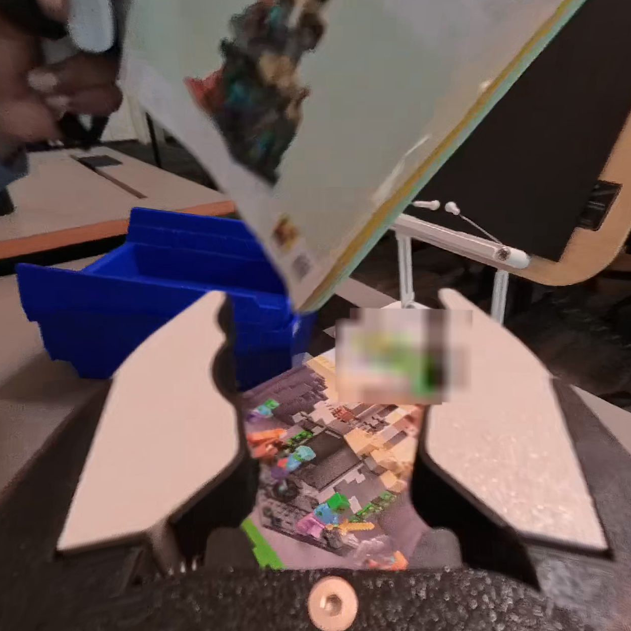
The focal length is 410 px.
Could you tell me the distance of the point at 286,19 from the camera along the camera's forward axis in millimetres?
180

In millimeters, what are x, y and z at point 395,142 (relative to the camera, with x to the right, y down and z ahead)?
(33, -70, 164)

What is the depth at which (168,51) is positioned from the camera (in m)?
0.227

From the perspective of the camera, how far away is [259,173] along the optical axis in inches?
8.25

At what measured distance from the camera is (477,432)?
0.075 m

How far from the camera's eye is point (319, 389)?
0.332 meters

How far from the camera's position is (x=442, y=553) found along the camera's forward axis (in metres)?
0.057

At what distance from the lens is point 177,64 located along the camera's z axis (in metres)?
0.225

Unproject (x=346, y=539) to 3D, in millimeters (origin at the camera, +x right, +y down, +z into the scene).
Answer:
(18, 123, 221)

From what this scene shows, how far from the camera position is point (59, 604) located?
0.054 metres

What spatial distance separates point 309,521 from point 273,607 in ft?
0.656

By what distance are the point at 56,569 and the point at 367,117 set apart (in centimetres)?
17.1

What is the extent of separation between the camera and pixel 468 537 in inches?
2.60

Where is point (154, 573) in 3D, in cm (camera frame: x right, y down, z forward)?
(-2.4, 3.9, 6.3)
